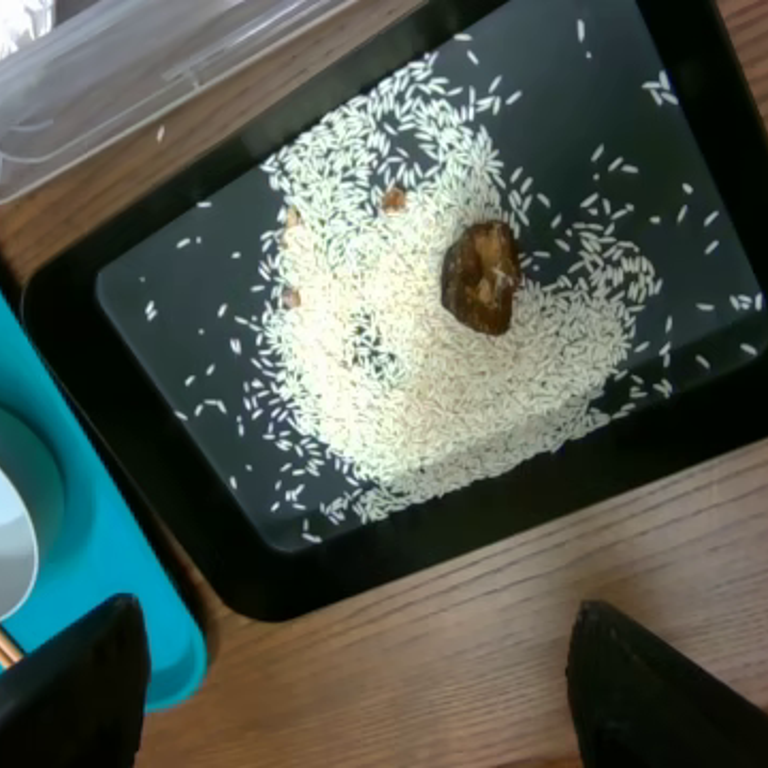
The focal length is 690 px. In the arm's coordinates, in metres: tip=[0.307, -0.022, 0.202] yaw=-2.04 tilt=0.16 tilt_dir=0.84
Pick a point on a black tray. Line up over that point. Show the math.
Black tray: at (760, 387)
Going straight down, the gripper lands at: (434, 278)
Gap right in the image ~ 0.129 m
Gap up in the image ~ -0.035 m
Image right, in the arm's axes = (cos(yaw), sin(yaw)) = (cos(-2.04), sin(-2.04)) = (-0.452, -0.892)
Image up, in the arm's axes = (-sin(yaw), cos(yaw)) = (0.892, -0.452)
Move = gap right * image right + gap up * image up = 0.129 * (-0.452, -0.892) + (-0.035) * (0.892, -0.452) = (-0.090, -0.099) m
Goal = tip + move = (0.307, -0.022) + (-0.090, -0.099) = (0.217, -0.121) m
Length of the move = sqrt((-0.090)**2 + (-0.099)**2) = 0.134 m
Lined up already (within 0.02 m)? 0.134 >= 0.02, so no
